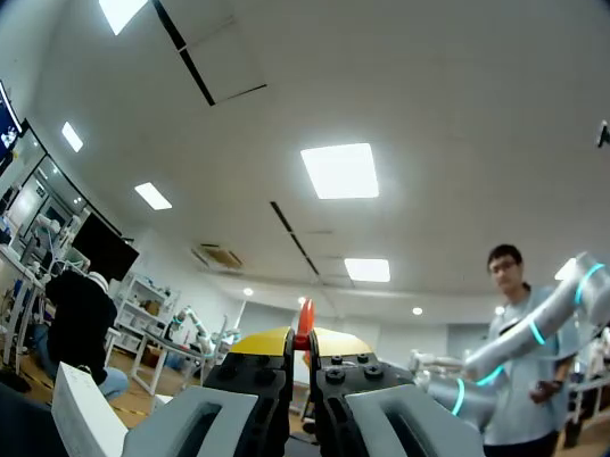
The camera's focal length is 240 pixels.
Please report the distance between the lens and the surface at (298, 296). Reply in plain English.
Roughly 480 cm from the viewpoint.
How much deeper does the surface at (149, 146) sit in the image than the surface at (384, 86)? Reply in plain English.
The surface at (149, 146) is 98 cm farther back.
Give me the depth of the surface at (169, 212). Reply in plain English.
I'd say 354 cm.
Tell which is farther away: the surface at (270, 122) or the surface at (380, 349). Reply in plain English.
That would be the surface at (380, 349).
Guess how far the surface at (368, 86) is from the lens. Reply in plain English.
It's roughly 140 cm from the lens.
